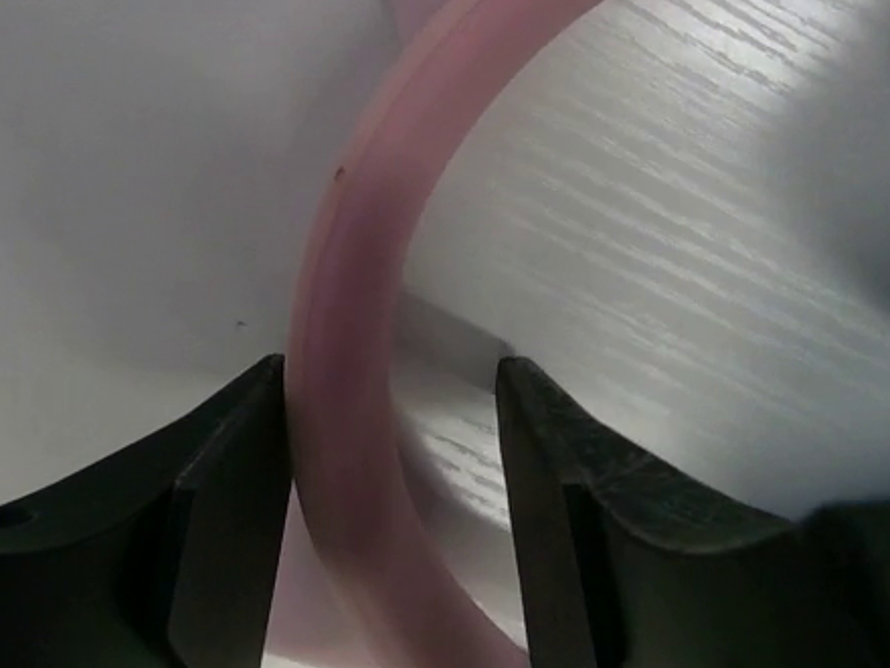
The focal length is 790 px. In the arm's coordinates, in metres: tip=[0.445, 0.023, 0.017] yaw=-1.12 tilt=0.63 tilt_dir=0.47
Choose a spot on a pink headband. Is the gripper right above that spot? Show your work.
Pink headband: at (361, 254)
Where the gripper would land: (393, 370)
Error right in the picture ≈ -0.004 m
Error up in the picture ≈ 0.026 m
Picture right, in the arm's axes = (cos(yaw), sin(yaw)) = (cos(-1.12), sin(-1.12)) = (0.436, -0.900)
Picture up, in the arm's axes = (-sin(yaw), cos(yaw)) = (0.900, 0.436)
Move = error right × picture right + error up × picture up = -0.004 × (0.436, -0.900) + 0.026 × (0.900, 0.436) = (0.022, 0.015) m
New position = tip + move = (0.445, 0.023) + (0.022, 0.015) = (0.467, 0.038) m
Distance to move = √(0.022² + 0.015²) = 0.027 m
Lined up (within 0.02 m)? 0.027 ≥ 0.02, so no
